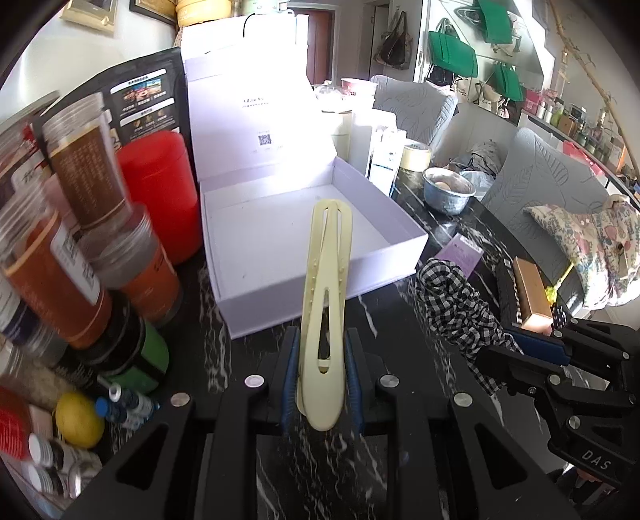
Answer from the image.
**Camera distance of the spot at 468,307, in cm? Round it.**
Roughly 11 cm.

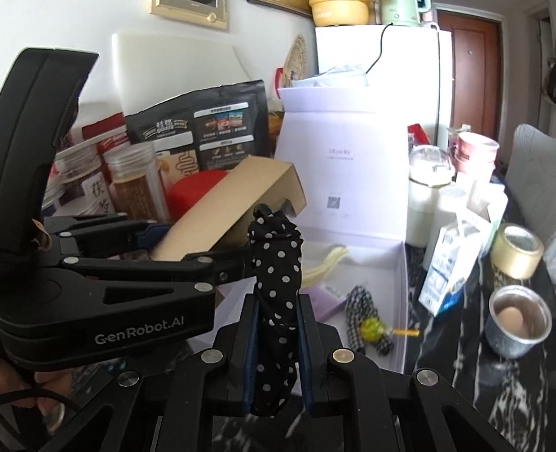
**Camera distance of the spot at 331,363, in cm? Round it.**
Roughly 7 cm.

